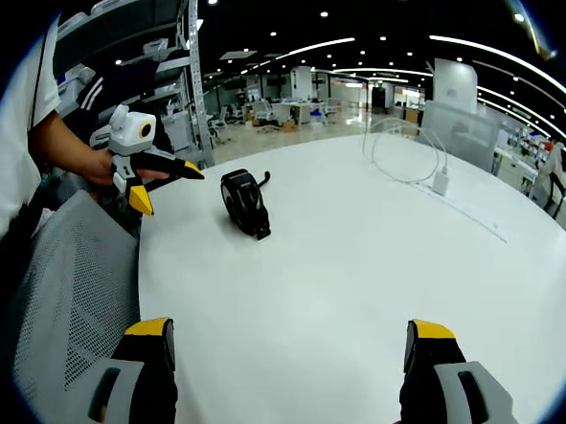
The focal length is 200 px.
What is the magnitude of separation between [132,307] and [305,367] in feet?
0.833

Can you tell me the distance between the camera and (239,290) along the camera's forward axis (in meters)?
0.219

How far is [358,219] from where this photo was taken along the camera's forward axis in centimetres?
31.2

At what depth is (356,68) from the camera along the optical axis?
4660mm

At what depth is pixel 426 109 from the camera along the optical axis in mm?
832

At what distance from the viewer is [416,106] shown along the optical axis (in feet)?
13.813

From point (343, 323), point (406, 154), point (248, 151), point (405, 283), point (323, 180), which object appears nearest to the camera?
point (343, 323)

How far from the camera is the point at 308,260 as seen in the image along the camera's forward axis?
0.822 feet

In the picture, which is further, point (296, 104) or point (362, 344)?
point (296, 104)

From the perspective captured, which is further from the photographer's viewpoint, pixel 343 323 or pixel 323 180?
pixel 323 180

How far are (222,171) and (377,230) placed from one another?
1.437ft

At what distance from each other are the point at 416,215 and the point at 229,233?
32.5 cm

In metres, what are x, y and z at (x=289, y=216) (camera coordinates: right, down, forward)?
(0.011, 0.008, 0.336)

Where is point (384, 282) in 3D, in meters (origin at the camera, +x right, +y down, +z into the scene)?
(0.119, 0.083, 0.207)

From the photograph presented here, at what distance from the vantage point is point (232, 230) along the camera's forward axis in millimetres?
318

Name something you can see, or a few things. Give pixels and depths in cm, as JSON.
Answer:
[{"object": "white table", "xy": [346, 266], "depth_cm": 23.6}]

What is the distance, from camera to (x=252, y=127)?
4.688 metres

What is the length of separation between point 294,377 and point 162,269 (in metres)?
0.231
